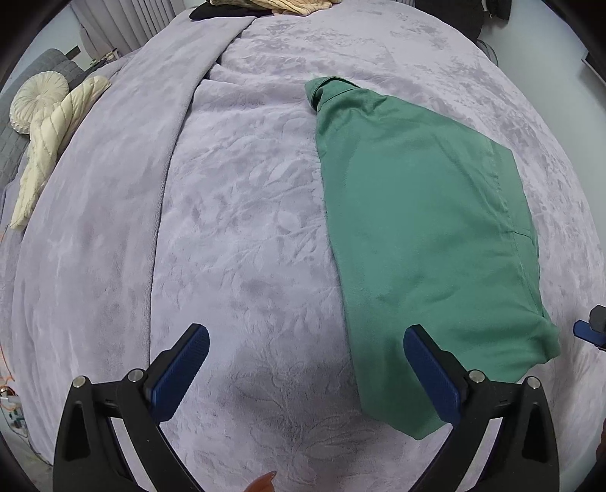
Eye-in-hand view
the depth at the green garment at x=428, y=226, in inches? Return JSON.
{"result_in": 7}
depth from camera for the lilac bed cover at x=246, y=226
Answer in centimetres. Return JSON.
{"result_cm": 23}
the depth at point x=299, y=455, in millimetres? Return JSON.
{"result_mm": 156}
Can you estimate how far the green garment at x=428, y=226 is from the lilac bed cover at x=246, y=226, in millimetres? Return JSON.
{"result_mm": 174}
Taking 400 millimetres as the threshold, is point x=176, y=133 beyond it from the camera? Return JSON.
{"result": false}
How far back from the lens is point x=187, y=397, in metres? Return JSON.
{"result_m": 0.18}
